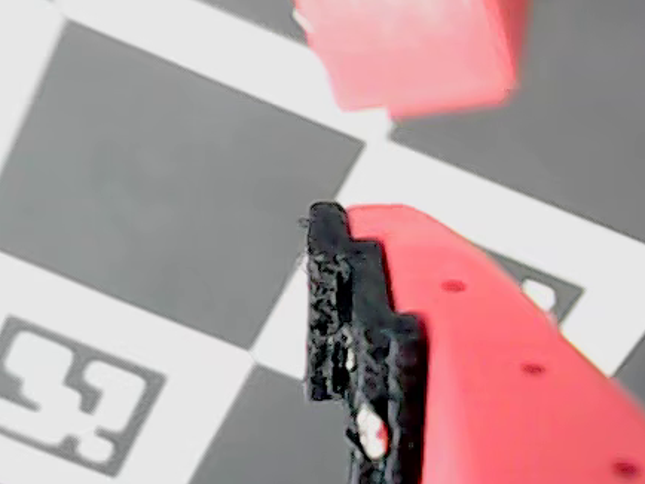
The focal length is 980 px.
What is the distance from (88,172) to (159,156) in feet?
0.054

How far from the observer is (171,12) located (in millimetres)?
184

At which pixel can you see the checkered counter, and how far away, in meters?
[140, 208], 0.206 meters

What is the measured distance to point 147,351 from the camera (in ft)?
0.738

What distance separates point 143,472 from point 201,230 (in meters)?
0.075

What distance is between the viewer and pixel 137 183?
0.203m

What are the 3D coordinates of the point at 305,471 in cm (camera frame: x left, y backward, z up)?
(0.4, -23.8, -5.6)

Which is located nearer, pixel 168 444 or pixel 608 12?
pixel 608 12

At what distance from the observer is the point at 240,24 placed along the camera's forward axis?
183mm

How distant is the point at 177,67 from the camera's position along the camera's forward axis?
189 millimetres

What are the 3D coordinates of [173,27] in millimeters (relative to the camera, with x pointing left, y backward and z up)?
(29, -185, 41)

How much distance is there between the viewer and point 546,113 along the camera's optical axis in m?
0.185

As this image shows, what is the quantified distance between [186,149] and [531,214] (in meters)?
0.071

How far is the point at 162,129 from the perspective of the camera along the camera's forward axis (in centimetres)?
19.6

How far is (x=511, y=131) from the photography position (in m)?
0.188

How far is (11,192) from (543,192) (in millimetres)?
112
